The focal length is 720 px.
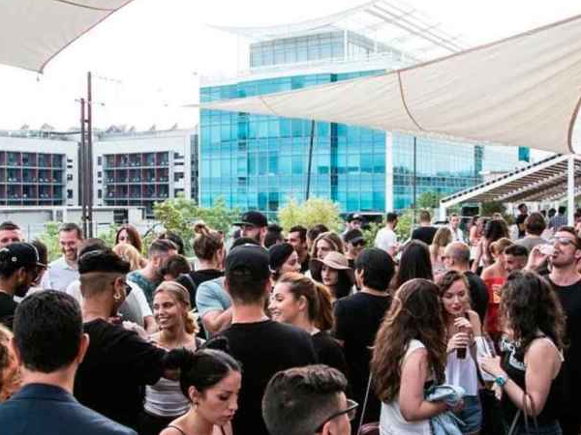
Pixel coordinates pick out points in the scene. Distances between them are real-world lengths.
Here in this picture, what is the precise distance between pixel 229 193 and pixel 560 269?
61153 mm

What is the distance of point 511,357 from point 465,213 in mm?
40906

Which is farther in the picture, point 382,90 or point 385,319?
point 382,90

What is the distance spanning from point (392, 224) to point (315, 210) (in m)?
18.0

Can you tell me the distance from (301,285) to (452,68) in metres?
3.85

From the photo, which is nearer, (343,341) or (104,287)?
(104,287)

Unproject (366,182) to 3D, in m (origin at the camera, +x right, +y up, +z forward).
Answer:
(6.19, 2.88, 58.57)

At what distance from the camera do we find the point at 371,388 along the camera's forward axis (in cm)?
341

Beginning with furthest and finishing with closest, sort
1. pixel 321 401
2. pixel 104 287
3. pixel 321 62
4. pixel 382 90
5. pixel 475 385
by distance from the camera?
pixel 321 62 > pixel 382 90 > pixel 475 385 > pixel 104 287 > pixel 321 401

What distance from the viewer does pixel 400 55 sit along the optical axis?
68.3m

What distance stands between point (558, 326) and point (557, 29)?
3.04 metres

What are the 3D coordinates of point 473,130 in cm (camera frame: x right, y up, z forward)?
(232, 110, 917)

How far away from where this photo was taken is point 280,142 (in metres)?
61.1

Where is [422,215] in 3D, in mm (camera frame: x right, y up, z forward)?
(2074, 38, 11295)

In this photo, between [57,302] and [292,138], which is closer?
[57,302]

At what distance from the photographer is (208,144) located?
215 feet

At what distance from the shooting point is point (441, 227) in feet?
23.7

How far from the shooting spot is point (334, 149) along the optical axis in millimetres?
59509

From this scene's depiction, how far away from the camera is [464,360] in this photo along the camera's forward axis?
3.56m

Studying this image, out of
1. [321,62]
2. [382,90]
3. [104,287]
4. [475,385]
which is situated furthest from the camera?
[321,62]

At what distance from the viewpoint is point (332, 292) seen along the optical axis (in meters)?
5.16

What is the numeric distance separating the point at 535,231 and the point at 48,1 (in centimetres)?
523

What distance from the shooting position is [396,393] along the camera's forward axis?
3.09 metres
